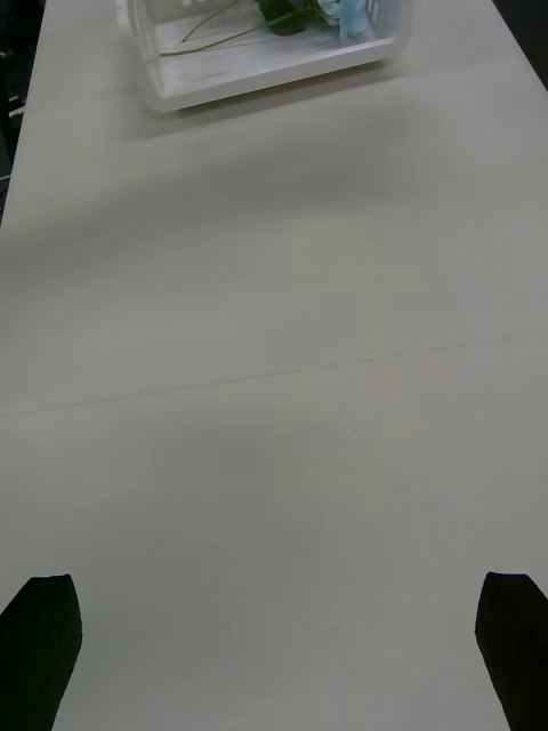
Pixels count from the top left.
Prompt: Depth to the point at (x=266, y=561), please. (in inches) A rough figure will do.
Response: About 15in

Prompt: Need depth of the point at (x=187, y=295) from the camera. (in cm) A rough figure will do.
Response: About 50cm

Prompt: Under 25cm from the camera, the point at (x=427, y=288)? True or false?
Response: False

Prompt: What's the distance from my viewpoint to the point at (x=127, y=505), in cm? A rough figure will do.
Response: About 41cm

